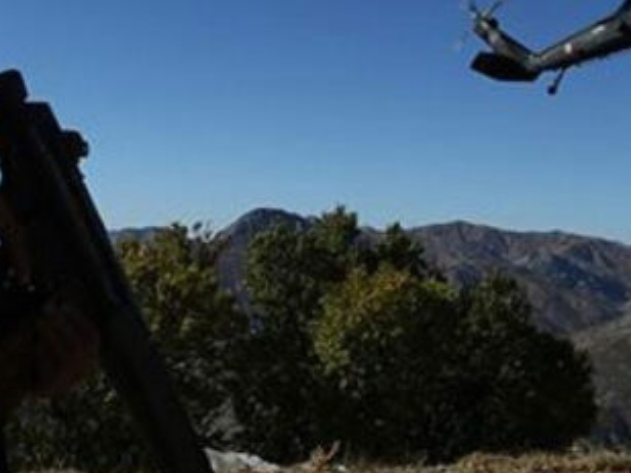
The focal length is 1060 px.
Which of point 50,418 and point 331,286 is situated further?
point 331,286

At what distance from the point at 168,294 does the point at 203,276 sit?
1.23 meters

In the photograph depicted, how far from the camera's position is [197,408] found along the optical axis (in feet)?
101

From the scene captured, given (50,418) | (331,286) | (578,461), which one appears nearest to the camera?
(578,461)

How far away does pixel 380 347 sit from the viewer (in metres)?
32.6

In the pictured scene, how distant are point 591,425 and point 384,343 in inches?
325

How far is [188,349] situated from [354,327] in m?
5.02

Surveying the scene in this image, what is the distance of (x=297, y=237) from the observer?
37.8 m

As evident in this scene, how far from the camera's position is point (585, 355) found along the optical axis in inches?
1416

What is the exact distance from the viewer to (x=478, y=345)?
113 ft

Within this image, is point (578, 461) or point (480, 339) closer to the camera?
point (578, 461)

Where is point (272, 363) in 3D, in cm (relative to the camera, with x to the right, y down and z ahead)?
(-139, 404, 3423)

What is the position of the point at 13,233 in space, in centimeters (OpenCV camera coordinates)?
(-55, 0, 189)

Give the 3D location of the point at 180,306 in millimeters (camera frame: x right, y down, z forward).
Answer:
(-3973, 2059, 31273)

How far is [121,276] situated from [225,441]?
2984cm

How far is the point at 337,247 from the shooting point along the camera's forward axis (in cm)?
3802

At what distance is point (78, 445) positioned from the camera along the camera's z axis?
28771 millimetres

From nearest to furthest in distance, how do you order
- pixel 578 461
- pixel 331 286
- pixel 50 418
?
1. pixel 578 461
2. pixel 50 418
3. pixel 331 286

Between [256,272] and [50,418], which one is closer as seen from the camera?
[50,418]

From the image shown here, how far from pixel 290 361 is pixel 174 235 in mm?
5524

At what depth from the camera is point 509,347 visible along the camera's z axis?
34323mm

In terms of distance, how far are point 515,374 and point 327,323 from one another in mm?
6265

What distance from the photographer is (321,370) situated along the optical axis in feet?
111
